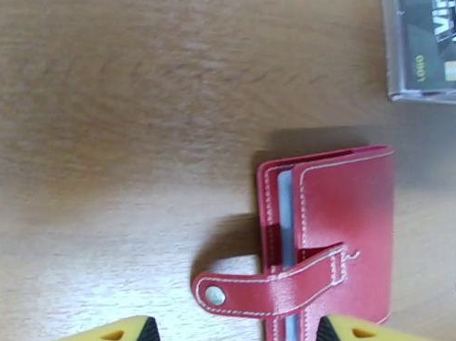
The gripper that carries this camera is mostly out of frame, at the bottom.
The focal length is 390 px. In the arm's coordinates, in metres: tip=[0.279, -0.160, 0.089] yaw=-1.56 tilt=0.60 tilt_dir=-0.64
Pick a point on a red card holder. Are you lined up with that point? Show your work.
Red card holder: at (348, 242)
Where the gripper would land, going straight down: (179, 244)
Offset right in the picture ≈ 0.079 m
Offset up in the picture ≈ -0.005 m
Picture right, in the arm's axes = (cos(yaw), sin(yaw)) = (cos(-1.56), sin(-1.56)) = (0.011, -1.000)
Picture up, in the arm's axes = (-sin(yaw), cos(yaw)) = (1.000, 0.011)
Move = offset right * picture right + offset up * picture up = 0.079 * (0.011, -1.000) + (-0.005) * (1.000, 0.011) = (-0.004, -0.079) m
Goal = tip + move = (0.279, -0.160) + (-0.004, -0.079) = (0.275, -0.239) m
Length of the move = sqrt((-0.004)^2 + (-0.079)^2) = 0.079 m
Lined up (within 0.02 m)? 0.079 >= 0.02, so no
